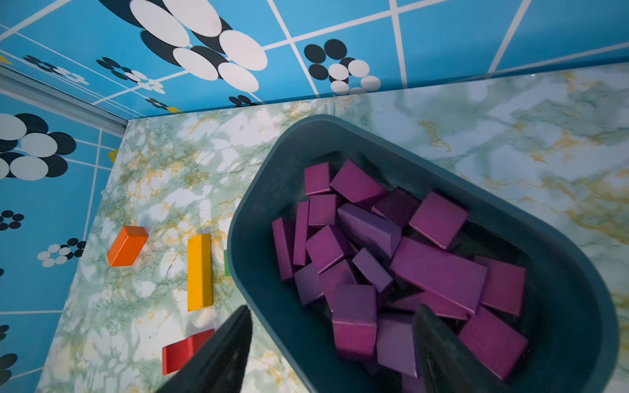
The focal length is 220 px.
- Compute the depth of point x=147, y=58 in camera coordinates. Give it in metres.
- Roughly 0.307m.
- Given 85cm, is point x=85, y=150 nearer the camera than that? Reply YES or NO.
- YES
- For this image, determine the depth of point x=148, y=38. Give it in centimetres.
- The depth is 27.1cm.
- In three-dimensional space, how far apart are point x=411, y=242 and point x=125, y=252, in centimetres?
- 43.3cm or so.
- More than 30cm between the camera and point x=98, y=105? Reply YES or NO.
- YES
